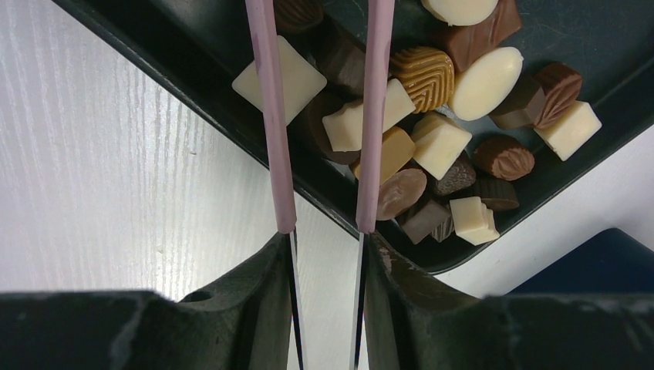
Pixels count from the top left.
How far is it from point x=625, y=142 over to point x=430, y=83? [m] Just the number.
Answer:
0.136
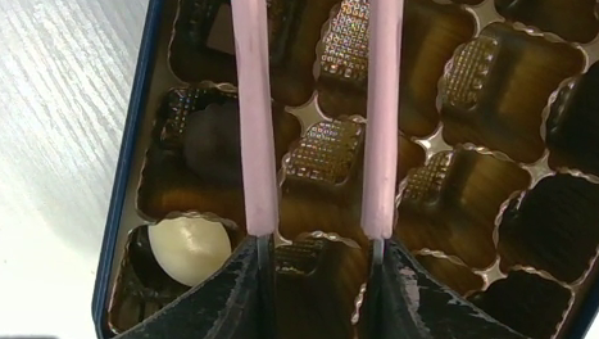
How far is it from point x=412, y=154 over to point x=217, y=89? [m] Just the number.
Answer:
0.065
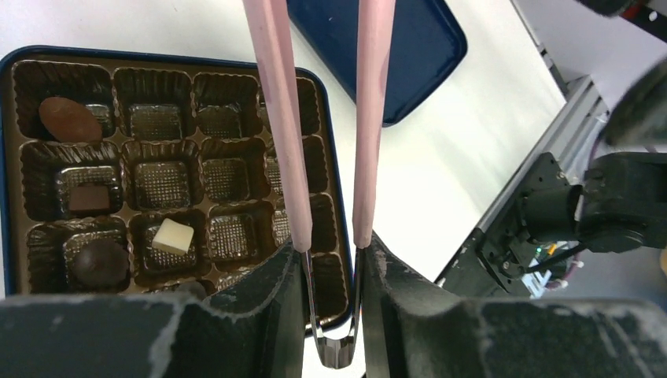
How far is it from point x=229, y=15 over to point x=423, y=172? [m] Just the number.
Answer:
0.235
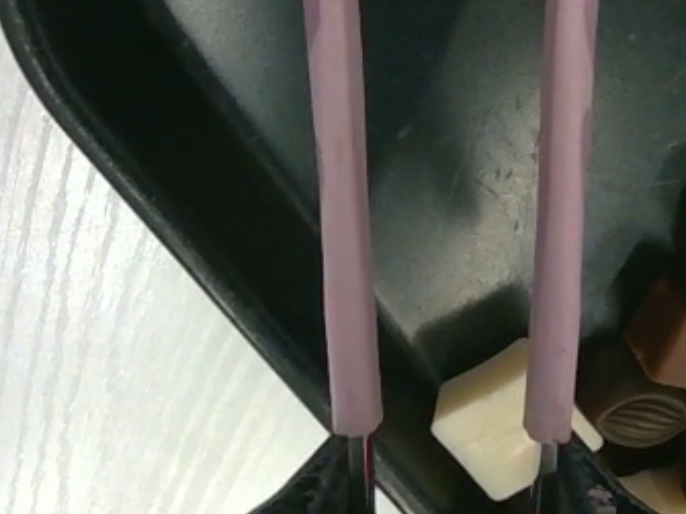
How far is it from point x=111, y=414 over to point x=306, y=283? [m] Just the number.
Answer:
0.058
